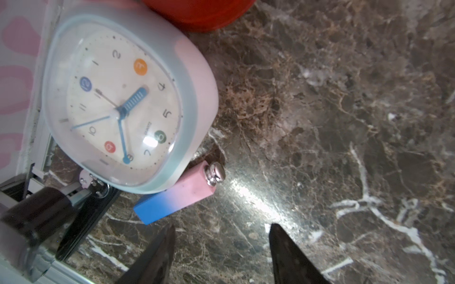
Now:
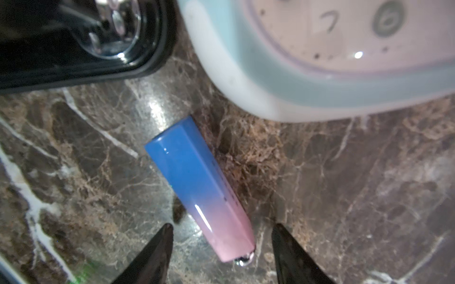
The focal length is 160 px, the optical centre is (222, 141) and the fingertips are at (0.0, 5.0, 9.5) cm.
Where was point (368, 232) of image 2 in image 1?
[295, 182]
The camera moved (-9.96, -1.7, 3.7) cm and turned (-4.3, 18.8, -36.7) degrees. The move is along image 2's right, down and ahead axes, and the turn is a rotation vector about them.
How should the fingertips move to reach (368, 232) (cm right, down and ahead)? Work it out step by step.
In image 1: (295, 182)
Lens distortion: small
Corrected for the turn = (295, 182) rotated by (4.3, -18.8, 36.7) degrees = (209, 185)
Shift in x = 209 - 368 = -159 px
Pixels from centre = 209 - 222 = -13 px
Depth = (focal length * move right - pixels from centre * move ahead) / shift = (160 * (-9.96) - (-13) * 3.7) / (-159) = (-1593.6 - (-48.1)) / (-159) = -1545.5 / (-159) = 9.7 cm
Right of the camera ~ 8.9 cm
Down from the camera ~ 5.2 cm
From the fingertips = (right, down, depth) - fingertips = (8.9, 5.2, 9.7) - (0.0, 5.0, 9.5) = (8.9, 0.2, 0.2) cm
Between the fingers? no
